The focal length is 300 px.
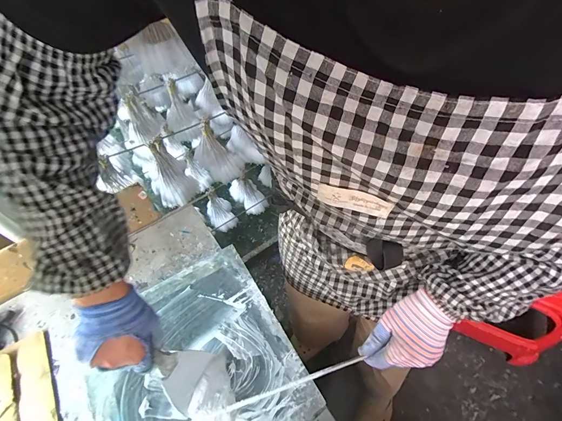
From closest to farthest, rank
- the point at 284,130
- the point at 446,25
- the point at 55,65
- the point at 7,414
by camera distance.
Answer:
1. the point at 446,25
2. the point at 284,130
3. the point at 55,65
4. the point at 7,414

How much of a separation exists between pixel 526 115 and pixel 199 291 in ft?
1.879

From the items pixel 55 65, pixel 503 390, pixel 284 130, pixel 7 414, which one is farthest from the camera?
pixel 503 390

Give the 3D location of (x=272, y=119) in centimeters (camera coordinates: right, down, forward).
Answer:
(-0.6, -6.6, 21.6)

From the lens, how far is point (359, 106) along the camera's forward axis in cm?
19.1

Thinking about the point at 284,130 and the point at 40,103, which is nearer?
the point at 284,130

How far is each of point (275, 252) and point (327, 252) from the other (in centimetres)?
98.7

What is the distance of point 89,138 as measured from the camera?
32.2cm

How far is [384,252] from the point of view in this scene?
1.202ft

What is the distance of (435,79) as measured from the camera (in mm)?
171

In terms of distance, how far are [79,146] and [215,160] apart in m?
0.654

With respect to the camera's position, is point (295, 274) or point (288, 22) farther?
point (295, 274)

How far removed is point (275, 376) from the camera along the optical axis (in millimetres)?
506

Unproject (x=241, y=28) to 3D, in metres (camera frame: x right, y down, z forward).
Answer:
(-0.024, -0.110, 0.181)

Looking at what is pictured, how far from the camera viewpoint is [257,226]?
1.485 meters

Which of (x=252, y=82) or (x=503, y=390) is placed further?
(x=503, y=390)

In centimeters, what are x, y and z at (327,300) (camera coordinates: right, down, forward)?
(9.8, 19.2, 63.8)

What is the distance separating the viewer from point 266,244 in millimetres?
1366

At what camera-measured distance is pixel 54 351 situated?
1.783 feet

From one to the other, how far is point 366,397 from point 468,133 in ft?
3.561

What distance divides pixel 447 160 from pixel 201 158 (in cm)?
87.3

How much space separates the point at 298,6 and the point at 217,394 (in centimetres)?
53.3

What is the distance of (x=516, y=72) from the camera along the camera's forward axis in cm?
15.1
